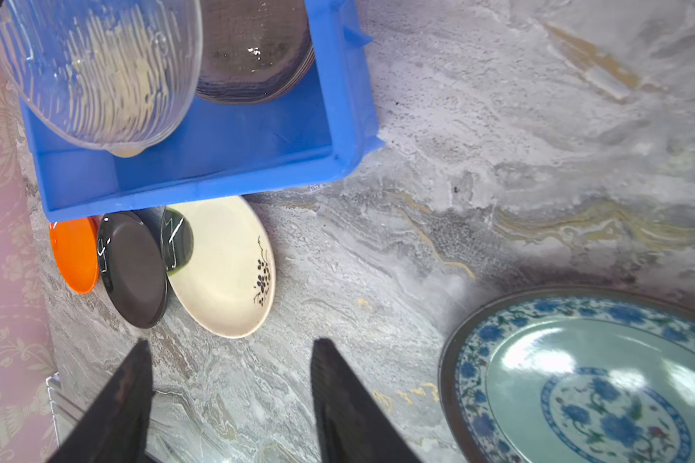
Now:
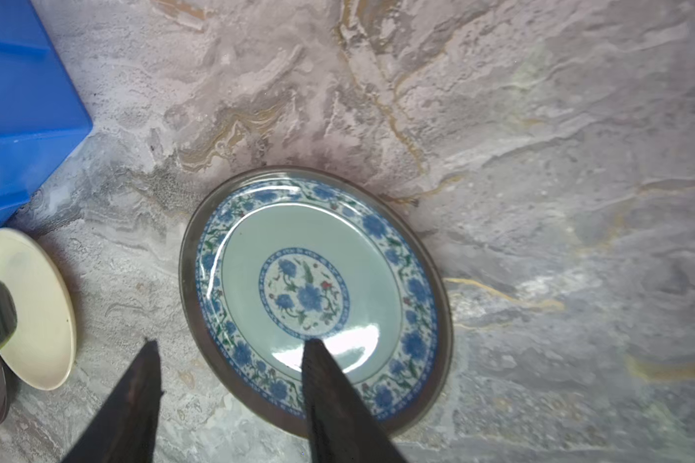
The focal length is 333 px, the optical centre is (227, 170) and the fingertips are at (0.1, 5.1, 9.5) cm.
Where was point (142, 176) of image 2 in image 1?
[424, 209]
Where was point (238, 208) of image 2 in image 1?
[570, 308]
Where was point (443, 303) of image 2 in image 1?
out of view
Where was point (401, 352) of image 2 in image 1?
out of view
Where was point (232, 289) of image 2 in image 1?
[503, 368]
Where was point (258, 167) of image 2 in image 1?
[620, 281]
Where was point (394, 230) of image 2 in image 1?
out of view
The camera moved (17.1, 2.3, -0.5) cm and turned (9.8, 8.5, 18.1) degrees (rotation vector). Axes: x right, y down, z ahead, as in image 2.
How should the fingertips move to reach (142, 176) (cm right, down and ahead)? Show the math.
Same point in image 1: (424, 209)
Lens distortion: small
With the camera's turn undone = (424, 209) rotated by (-9.8, -8.5, -18.1) degrees = (377, 209)
Disparity in x = 377 - 142 = 235 px
Pixels from centre = 377 - 227 = 150 px
Depth = (focal length · move right - pixels from centre · move ahead) / disparity = (333 · 17.1 - 150 · (-0.5)) / 235 = (5694.3 - (-75)) / 235 = 5769.3 / 235 = 24.6 cm
Right of the camera = (x - centre x) · depth / focal length = (142 - 227) · 24.6 / 333 = -6.3 cm
Down from the camera = (y - centre y) · depth / focal length = (176 - 170) · 24.6 / 333 = 0.4 cm
From the fingertips = (right, down, depth) - fingertips = (-6.3, 0.4, 24.6) - (0.1, 5.1, 9.5) = (-6.4, -4.7, 15.1) cm
Is that point where the fingertips would close? no
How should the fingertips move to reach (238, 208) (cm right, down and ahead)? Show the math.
Same point in image 1: (570, 308)
Lens distortion: small
With the camera's turn undone = (570, 308) rotated by (-9.8, -8.5, -18.1) degrees = (527, 253)
Disparity in x = 527 - 238 = 289 px
Pixels from centre = 527 - 227 = 300 px
Depth = (focal length · move right - pixels from centre · move ahead) / disparity = (333 · 17.1 - 300 · (-0.5)) / 289 = (5694.3 - (-150)) / 289 = 5844.3 / 289 = 20.2 cm
Right of the camera = (x - centre x) · depth / focal length = (238 - 227) · 20.2 / 333 = 0.7 cm
Down from the camera = (y - centre y) · depth / focal length = (208 - 170) · 20.2 / 333 = 2.3 cm
From the fingertips = (right, down, depth) - fingertips = (0.7, 2.3, 20.2) - (0.1, 5.1, 9.5) = (0.6, -2.8, 10.7) cm
Is that point where the fingertips would close? no
